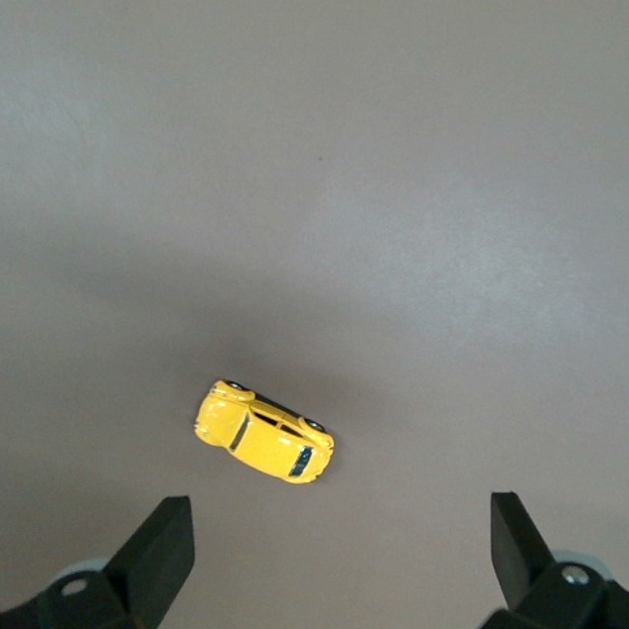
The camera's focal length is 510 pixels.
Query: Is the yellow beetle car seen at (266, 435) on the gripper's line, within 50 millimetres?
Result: Nope
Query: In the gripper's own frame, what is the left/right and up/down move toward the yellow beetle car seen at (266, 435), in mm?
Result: 67 millimetres to the left, 50 millimetres down
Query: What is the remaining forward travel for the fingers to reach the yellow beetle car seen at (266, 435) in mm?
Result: 199 millimetres
